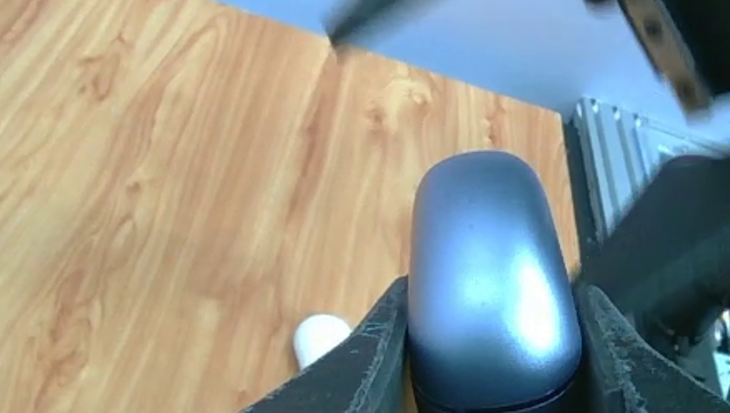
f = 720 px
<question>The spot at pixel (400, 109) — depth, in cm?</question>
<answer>71.3 centimetres from the camera.</answer>
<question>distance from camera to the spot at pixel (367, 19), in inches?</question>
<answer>Its depth is about 5.5 inches.</answer>
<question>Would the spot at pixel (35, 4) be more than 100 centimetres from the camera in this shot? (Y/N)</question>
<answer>N</answer>
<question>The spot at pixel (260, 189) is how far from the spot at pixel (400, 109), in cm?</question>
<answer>They're about 18.5 centimetres apart.</answer>
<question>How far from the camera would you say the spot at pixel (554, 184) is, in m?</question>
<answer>Looks like 0.704 metres.</answer>
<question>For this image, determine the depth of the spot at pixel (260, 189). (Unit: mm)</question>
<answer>Somewhere near 594 millimetres.</answer>
